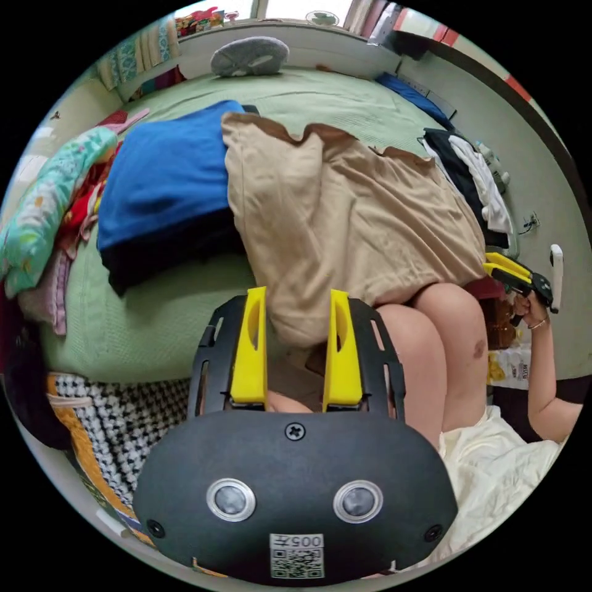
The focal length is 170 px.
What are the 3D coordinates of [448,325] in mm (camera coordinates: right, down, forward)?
(237, 42, 212)

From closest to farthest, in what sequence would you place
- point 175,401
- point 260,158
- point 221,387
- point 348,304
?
point 221,387 < point 348,304 < point 260,158 < point 175,401

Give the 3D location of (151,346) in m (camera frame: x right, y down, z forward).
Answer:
(-0.227, 0.073, 0.199)

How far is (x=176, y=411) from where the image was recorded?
1.242 feet

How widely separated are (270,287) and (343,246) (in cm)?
12.2

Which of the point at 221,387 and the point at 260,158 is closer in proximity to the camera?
the point at 221,387

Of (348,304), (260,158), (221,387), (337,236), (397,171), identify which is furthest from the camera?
(397,171)

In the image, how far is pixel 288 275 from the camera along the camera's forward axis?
0.675ft

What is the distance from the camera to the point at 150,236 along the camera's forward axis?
0.153 m

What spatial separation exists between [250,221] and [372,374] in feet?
0.601

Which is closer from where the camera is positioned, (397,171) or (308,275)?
(308,275)

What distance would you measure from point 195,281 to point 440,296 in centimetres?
39.4

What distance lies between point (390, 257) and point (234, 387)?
0.944 ft

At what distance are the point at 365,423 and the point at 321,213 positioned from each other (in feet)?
0.822

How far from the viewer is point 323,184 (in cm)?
24.8

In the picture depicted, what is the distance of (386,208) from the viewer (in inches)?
10.65

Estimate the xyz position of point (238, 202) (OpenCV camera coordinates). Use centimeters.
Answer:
(-6.9, -10.8, 16.9)

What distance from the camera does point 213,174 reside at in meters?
0.170

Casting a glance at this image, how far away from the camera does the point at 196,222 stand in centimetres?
17.0

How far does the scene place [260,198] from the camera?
0.172 metres

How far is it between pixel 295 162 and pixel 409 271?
25.2 cm

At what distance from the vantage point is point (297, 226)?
0.193m

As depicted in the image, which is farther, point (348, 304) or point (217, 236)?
point (217, 236)
